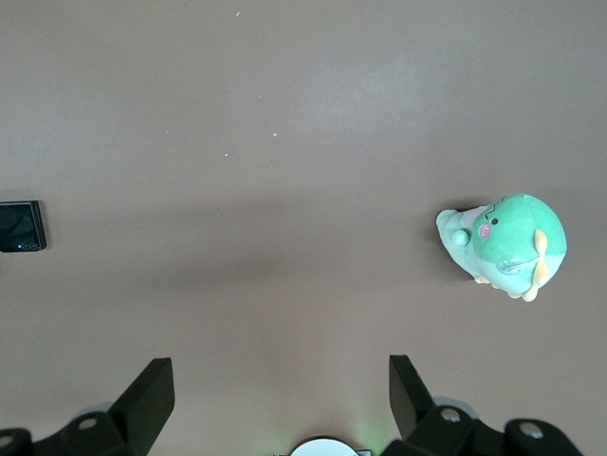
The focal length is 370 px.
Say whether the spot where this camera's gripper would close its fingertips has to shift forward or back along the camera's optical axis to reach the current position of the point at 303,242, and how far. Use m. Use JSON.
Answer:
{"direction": "forward", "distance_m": 0.444}

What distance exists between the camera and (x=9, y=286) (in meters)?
0.637

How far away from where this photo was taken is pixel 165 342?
0.656 m

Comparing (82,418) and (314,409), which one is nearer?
(82,418)

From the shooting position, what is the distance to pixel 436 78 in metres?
0.543

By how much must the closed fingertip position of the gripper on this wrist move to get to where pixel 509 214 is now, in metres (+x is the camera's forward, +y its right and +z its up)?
(0.277, 0.257, 0.078)

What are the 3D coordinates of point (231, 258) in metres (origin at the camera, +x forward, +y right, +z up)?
(0.618, -0.124, -0.049)

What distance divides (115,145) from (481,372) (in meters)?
0.739

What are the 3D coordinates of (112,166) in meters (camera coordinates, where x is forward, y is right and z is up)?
(0.585, -0.311, 0.101)

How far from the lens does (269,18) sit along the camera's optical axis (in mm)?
528

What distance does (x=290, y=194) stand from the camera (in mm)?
590

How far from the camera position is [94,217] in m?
0.606

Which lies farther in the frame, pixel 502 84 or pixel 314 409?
pixel 314 409

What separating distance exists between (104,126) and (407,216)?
1.638ft

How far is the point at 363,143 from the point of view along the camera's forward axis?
568 millimetres

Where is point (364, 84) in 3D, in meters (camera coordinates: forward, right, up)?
(0.547, 0.088, 0.217)

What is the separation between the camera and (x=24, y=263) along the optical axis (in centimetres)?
62.7

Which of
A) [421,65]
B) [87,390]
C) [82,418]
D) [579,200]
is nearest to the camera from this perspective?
[82,418]

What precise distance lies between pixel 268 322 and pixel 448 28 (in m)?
0.541

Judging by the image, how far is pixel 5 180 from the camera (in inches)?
23.40

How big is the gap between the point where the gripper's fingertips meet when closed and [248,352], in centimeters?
53.0

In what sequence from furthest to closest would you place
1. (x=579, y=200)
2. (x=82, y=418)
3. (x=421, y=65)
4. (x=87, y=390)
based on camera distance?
(x=87, y=390) > (x=579, y=200) > (x=421, y=65) > (x=82, y=418)

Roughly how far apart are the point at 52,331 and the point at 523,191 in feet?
2.765

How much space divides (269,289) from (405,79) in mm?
397

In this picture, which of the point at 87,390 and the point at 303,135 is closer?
the point at 303,135

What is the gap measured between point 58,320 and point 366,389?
57.2 cm

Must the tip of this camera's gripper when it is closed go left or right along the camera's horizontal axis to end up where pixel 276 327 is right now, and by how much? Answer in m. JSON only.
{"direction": "left", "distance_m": 0.041}
